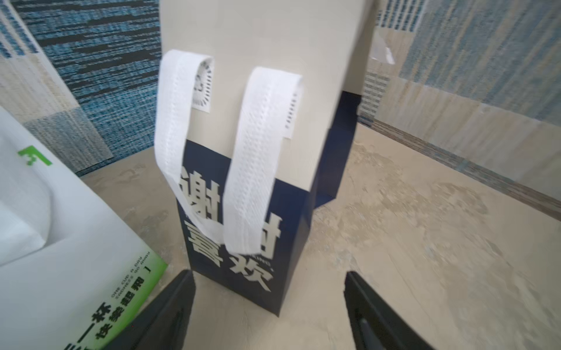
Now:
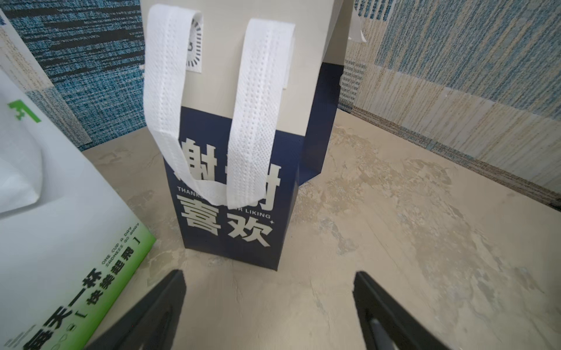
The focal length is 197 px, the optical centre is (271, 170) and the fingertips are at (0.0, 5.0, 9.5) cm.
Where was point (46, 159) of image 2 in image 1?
[55, 201]
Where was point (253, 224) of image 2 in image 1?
[253, 266]
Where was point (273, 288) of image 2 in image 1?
[285, 328]
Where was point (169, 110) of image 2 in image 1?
[173, 155]
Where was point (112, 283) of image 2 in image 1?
[121, 314]
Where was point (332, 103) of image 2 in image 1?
[350, 130]
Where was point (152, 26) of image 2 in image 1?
[163, 74]
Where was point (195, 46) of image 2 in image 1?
[205, 87]
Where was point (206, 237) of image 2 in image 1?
[210, 266]
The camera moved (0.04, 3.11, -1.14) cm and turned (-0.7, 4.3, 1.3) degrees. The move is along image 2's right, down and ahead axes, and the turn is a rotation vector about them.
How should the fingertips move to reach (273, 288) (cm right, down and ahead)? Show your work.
In image 1: (285, 328)
Lens distortion: small
Without the rotation = (285, 328) rotated by (0.7, -4.3, -1.3) degrees = (274, 323)
Parallax in y = 323 - 288 = 35 px
Pixels from centre = 323 - 170 = 153 px
Depth = (focal length * move down - pixels from centre * move ahead) / parallax = (197 * 3.11 - 153 * (-1.14)) / 35 = (612.67 - (-174.42)) / 35 = 787.09 / 35 = 22.5 cm
Right of the camera: about 0.3 cm
Down from the camera: about 12.7 cm
From the fingertips = (right, down, depth) - fingertips = (0.3, 12.7, 22.5) - (0.0, 5.0, 9.5) = (0.3, 7.7, 13.0) cm
If I closed now, would that point be between the fingertips? no
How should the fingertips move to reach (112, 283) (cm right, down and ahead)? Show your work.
In image 1: (121, 314)
Lens distortion: small
Without the rotation = (121, 314) rotated by (0.7, -4.3, -1.3) degrees = (101, 323)
Parallax in y = 323 - 283 = 40 px
Pixels from centre = 323 - 170 = 153 px
Depth = (focal length * move down - pixels from centre * move ahead) / parallax = (197 * 3.11 - 153 * (-1.14)) / 40 = (612.67 - (-174.42)) / 40 = 787.09 / 40 = 19.7 cm
Right of the camera: about -15.9 cm
Down from the camera: about 10.7 cm
From the fingertips = (right, down, depth) - fingertips = (-15.9, 10.7, 19.7) - (0.0, 5.0, 9.5) = (-15.9, 5.7, 10.2) cm
If I closed now, would that point be between the fingertips? no
